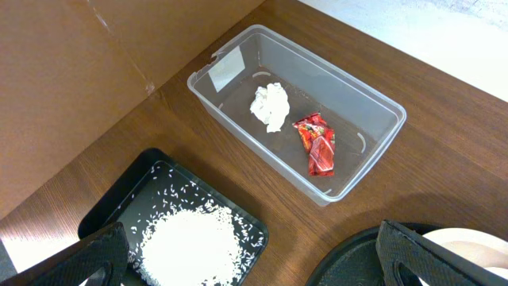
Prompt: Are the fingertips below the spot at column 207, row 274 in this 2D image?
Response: No.

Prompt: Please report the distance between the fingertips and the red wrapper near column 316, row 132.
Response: About 36.6 cm.

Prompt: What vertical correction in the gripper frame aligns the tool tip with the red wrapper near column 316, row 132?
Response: Down: 10.5 cm.

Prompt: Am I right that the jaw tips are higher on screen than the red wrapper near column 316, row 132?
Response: No.

